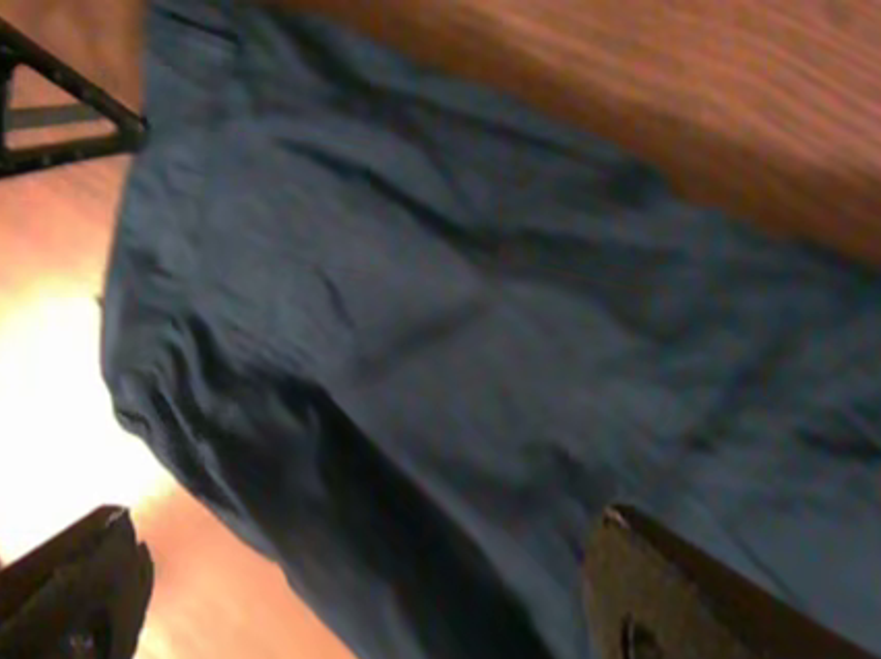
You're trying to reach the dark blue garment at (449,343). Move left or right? Confirmed: right.
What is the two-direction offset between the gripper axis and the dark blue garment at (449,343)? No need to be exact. Go 4 cm to the right and 5 cm down.
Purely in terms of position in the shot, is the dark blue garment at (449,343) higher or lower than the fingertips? In the shot, the dark blue garment at (449,343) appears higher than the fingertips.
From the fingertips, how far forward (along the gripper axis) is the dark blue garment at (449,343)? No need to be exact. 22 cm ahead.
